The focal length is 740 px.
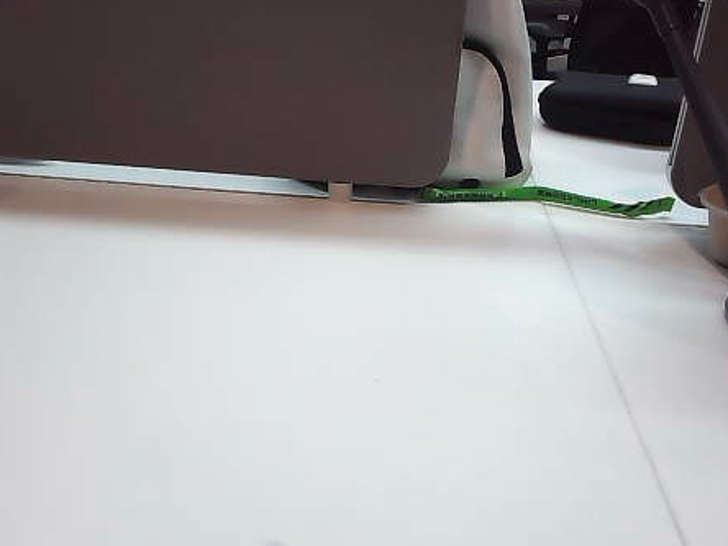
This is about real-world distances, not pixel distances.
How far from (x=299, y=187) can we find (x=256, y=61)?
0.139 meters

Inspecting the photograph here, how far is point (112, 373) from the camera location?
0.433 m

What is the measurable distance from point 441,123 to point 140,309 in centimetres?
32.3

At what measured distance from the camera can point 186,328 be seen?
1.593ft

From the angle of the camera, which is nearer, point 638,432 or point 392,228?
point 638,432

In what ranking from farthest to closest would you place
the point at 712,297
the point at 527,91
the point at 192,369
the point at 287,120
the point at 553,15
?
the point at 553,15
the point at 527,91
the point at 287,120
the point at 712,297
the point at 192,369

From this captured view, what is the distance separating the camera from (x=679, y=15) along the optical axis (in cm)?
61.5

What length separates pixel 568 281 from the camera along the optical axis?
586 mm

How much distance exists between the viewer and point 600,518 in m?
0.350

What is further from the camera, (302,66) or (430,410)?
(302,66)

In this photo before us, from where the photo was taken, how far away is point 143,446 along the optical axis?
0.376m

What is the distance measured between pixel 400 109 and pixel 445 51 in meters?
0.062

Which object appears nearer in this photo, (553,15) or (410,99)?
(410,99)

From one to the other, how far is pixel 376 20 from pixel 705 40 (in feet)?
0.915

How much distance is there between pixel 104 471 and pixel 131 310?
0.164m

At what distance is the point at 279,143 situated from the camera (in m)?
0.694

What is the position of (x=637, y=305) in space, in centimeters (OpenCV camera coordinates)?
(19.9, 2.4, 55.4)

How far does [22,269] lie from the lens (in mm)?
550

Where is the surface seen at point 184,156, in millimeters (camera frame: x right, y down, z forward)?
(-172, -111, 707)

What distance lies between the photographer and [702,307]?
557mm

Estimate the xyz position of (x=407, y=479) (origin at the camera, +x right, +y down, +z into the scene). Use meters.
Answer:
(0.021, 0.101, 0.365)

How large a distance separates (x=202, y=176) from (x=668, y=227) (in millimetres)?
457

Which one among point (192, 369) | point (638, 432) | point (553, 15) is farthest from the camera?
point (553, 15)
